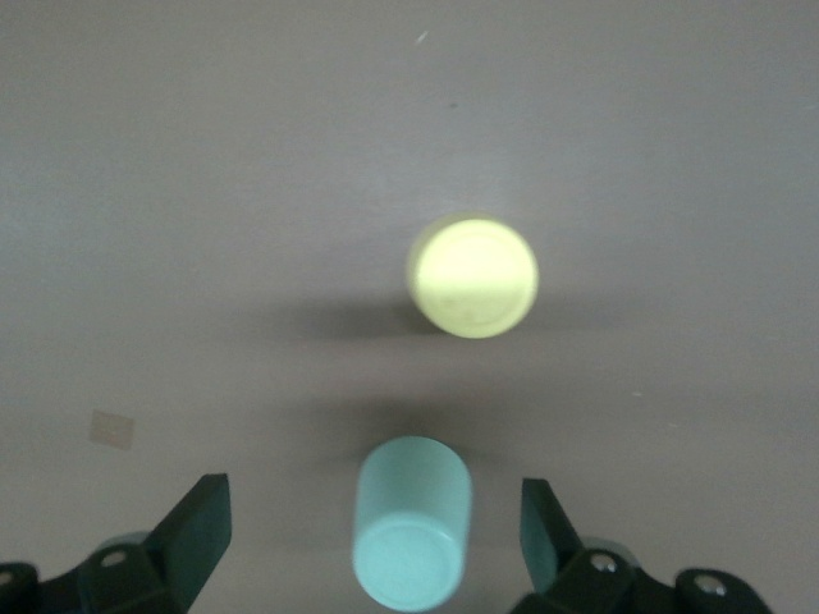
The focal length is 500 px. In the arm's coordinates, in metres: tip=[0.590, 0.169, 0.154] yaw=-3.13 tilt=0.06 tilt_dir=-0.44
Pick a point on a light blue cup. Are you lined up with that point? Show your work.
Light blue cup: at (413, 504)
Going straight down, the gripper lands at: (407, 378)
Error right in the image ≈ 0.006 m
Error up in the image ≈ -0.049 m
Image right, in the arm's axes = (cos(yaw), sin(yaw)) = (cos(-3.13), sin(-3.13)) = (-1.000, -0.012)
Image up, in the arm's axes = (-sin(yaw), cos(yaw)) = (0.012, -1.000)
Move = error right × image right + error up × image up = 0.006 × (-1.000, -0.012) + (-0.049) × (0.012, -1.000) = (-0.007, 0.049) m
Target = tip + move = (0.590, 0.169) + (-0.007, 0.049) = (0.583, 0.218) m
Distance to move = √((-0.007)² + 0.049²) = 0.049 m
Lined up (within 0.02 m)? 0.049 ≥ 0.02, so no
